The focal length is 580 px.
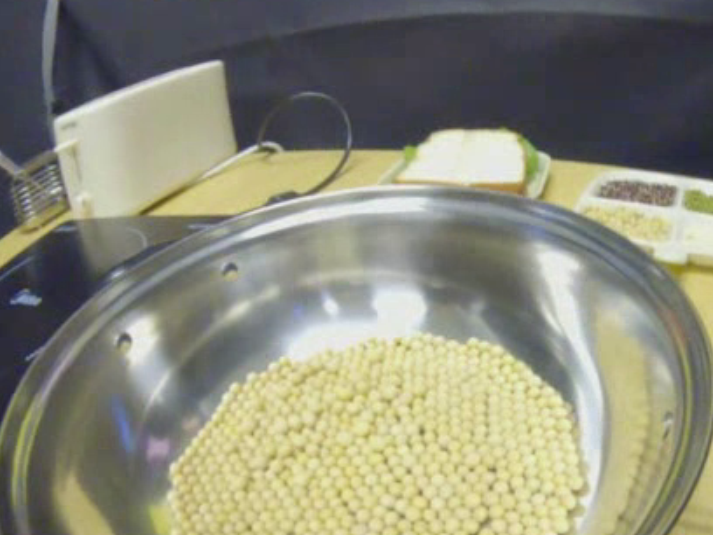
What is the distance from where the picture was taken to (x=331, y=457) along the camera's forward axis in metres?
0.211

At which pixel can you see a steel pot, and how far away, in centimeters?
[657,354], 16.1 centimeters

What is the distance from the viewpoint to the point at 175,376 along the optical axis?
0.859 feet

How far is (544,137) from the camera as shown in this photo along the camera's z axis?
667 mm

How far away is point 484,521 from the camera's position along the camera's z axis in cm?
16.7

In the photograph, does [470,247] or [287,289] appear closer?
[470,247]

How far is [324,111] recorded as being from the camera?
32.09 inches

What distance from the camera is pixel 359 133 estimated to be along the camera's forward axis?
31.22 inches

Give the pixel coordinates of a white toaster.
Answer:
(144, 135)

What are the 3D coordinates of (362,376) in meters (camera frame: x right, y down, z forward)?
(0.002, 0.054, 0.246)

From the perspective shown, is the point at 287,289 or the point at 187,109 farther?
the point at 187,109

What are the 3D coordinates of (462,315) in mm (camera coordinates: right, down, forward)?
(48, 25, 253)

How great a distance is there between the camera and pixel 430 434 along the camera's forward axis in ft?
0.683

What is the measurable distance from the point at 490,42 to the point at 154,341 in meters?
0.572

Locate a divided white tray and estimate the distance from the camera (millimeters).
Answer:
(680,219), 375 millimeters

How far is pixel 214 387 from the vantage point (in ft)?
0.863

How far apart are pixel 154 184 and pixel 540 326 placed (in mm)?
538

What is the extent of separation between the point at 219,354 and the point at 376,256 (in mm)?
93

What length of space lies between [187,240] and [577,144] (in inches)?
20.85

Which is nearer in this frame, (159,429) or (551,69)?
(159,429)
